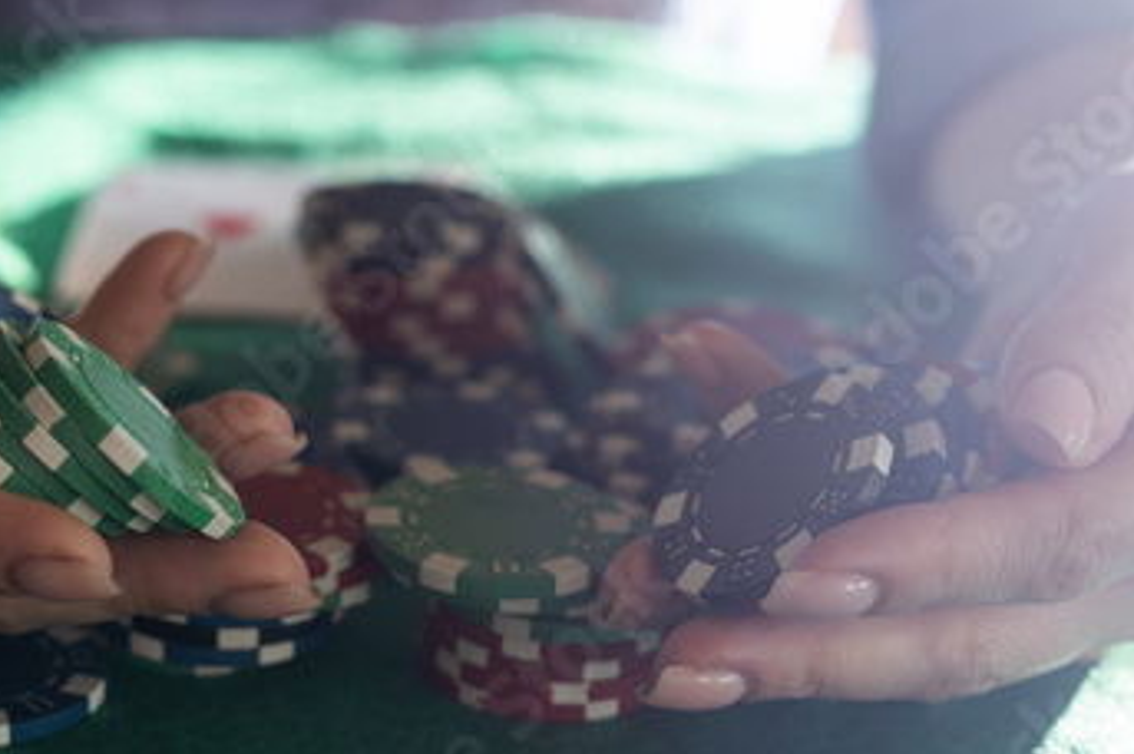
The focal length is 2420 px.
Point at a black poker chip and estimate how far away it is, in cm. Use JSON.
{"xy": [771, 487], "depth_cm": 35.0}
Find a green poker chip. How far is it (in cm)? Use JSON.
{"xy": [497, 537], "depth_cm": 36.3}
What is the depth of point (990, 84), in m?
0.492
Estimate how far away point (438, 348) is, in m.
0.459
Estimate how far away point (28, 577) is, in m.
0.309
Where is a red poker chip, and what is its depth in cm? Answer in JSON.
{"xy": [748, 325], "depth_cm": 45.1}
